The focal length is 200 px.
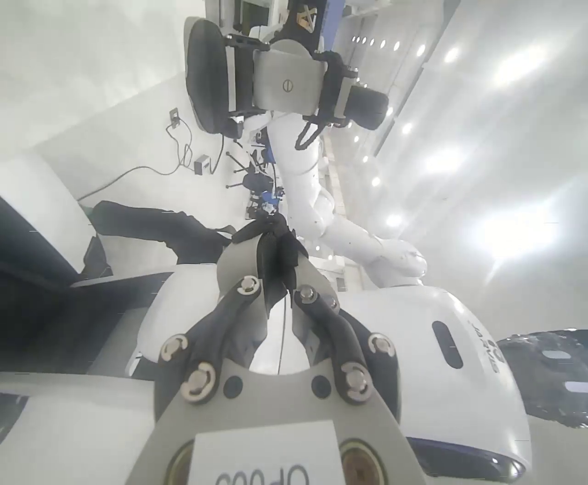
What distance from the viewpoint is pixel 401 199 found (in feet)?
16.54

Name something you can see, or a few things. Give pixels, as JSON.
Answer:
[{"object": "thin black tie", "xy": [284, 330]}]

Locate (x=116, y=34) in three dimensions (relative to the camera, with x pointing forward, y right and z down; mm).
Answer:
(233, -189, -235)

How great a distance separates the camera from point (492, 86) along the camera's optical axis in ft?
11.53

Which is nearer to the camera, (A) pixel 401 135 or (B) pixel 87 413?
(B) pixel 87 413

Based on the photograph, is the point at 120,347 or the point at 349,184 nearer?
the point at 120,347

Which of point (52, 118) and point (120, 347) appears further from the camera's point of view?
point (120, 347)

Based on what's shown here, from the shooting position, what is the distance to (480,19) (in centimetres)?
368.3

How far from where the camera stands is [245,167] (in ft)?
11.83

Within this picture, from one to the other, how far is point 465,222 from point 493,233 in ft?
1.50

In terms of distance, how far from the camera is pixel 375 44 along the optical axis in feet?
17.75

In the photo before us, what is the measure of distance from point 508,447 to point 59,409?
2.007 feet

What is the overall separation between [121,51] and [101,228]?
0.89 meters

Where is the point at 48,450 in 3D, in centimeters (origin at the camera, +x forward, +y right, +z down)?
(27.5, -31.6, 28.2)

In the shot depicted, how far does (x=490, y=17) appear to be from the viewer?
3.56 m

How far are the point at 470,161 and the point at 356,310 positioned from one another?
509.3cm

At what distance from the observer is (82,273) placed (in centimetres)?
60.1

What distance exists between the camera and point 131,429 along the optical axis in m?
0.28
